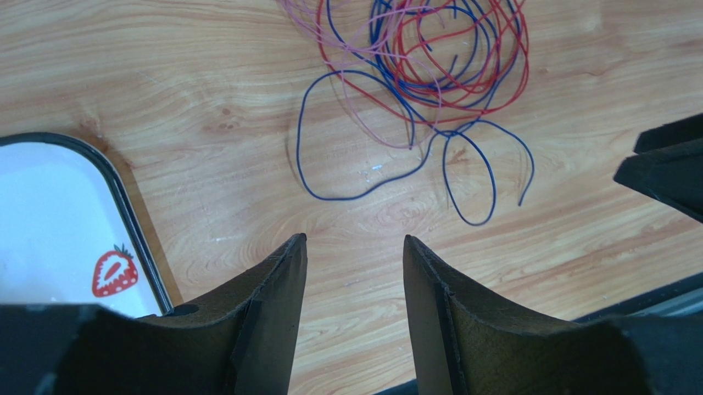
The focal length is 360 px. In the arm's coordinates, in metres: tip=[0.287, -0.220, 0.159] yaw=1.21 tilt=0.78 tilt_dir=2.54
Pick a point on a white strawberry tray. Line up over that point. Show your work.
White strawberry tray: at (77, 259)
Going straight down, the gripper lands at: (313, 201)
Gap right in the picture ≈ -0.171 m
Gap up in the picture ≈ -0.039 m
Picture right, in the arm's axes = (cos(yaw), sin(yaw)) = (cos(1.21), sin(1.21)) = (0.353, 0.936)
Picture up, in the arm's axes = (-sin(yaw), cos(yaw)) = (-0.936, 0.353)
Move = gap right * picture right + gap up * picture up = -0.171 * (0.353, 0.936) + (-0.039) * (-0.936, 0.353) = (-0.024, -0.174) m
Goal = tip + move = (0.287, -0.220) + (-0.024, -0.174) = (0.263, -0.394) m
Distance to move = sqrt((-0.024)^2 + (-0.174)^2) = 0.176 m
Already lined up (within 0.02 m)? 0.176 >= 0.02, so no
